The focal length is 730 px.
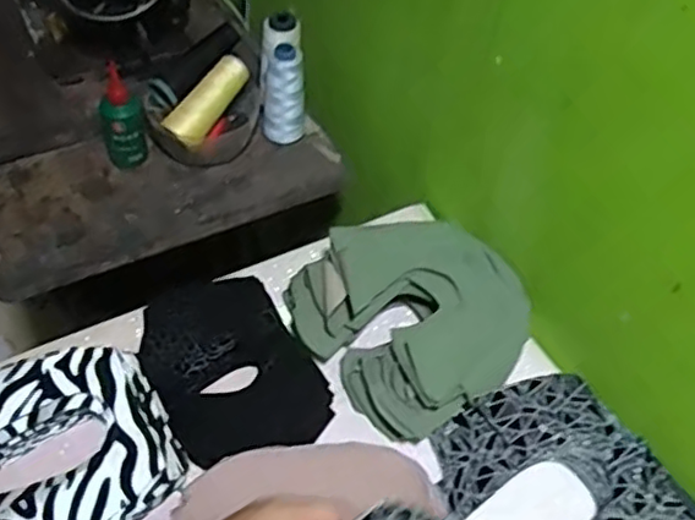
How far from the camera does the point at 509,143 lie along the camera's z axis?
0.642m

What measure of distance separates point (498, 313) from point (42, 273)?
42.6 cm

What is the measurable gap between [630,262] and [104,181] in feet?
1.721

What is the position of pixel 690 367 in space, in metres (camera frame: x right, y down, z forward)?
(0.245, 0.077, 0.533)

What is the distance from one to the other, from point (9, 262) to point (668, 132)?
578mm

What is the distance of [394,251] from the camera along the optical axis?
641mm

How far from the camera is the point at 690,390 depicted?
54.0 centimetres

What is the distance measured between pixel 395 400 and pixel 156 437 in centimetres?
19.0

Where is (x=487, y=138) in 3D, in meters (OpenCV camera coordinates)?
(0.126, -0.109, 0.670)

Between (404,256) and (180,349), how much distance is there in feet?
0.684

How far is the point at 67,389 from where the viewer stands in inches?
22.35

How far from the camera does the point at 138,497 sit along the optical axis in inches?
20.65

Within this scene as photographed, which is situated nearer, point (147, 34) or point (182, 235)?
point (182, 235)

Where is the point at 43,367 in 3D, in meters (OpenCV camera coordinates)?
(-0.241, 0.085, 0.572)

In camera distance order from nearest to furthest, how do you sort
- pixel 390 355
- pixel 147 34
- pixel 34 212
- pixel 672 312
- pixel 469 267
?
pixel 672 312
pixel 390 355
pixel 469 267
pixel 34 212
pixel 147 34

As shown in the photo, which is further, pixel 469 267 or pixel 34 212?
pixel 34 212

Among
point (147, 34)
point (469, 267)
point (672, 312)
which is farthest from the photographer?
point (147, 34)

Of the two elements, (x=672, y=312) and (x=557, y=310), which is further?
(x=557, y=310)

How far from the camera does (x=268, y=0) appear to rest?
0.920 metres

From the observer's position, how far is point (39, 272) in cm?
69.1

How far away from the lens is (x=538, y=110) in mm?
592

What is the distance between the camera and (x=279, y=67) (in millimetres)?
752

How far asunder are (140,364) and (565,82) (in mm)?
403
